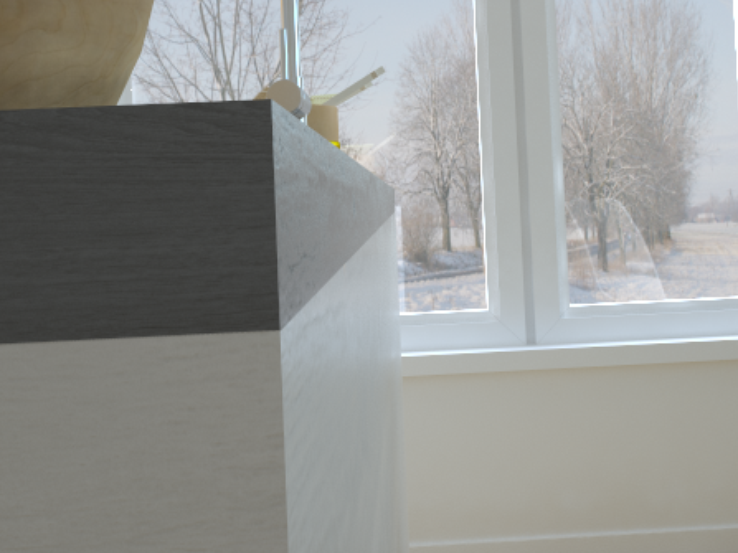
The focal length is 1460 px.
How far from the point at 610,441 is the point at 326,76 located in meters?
1.17

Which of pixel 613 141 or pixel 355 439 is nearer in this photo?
pixel 355 439

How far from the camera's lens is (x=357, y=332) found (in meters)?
0.61

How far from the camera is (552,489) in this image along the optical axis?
3704 mm

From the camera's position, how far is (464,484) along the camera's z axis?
371 cm

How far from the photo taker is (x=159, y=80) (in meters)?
3.77

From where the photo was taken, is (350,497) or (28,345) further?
(350,497)

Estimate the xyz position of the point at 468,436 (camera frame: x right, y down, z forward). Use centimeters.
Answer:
(25, 40, 370)

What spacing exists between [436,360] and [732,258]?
0.82 m

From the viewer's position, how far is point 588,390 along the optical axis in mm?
3688

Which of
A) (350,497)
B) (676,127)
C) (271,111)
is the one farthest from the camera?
(676,127)

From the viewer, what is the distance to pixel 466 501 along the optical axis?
3711 mm

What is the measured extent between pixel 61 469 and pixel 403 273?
3.52 meters

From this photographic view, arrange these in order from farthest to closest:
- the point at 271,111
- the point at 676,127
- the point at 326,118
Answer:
the point at 676,127, the point at 326,118, the point at 271,111

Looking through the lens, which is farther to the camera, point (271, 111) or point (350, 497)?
point (350, 497)

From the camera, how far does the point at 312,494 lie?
1.05 ft

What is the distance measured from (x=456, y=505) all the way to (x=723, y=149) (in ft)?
3.73

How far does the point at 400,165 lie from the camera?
3763mm

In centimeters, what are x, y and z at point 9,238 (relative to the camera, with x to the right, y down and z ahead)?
(-6, -1, 26)

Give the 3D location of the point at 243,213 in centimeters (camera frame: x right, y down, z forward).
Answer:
(-2, -1, 25)

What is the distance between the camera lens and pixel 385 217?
4.84 ft

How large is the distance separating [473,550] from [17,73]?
3.29 meters

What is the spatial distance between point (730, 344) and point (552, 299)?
0.46m
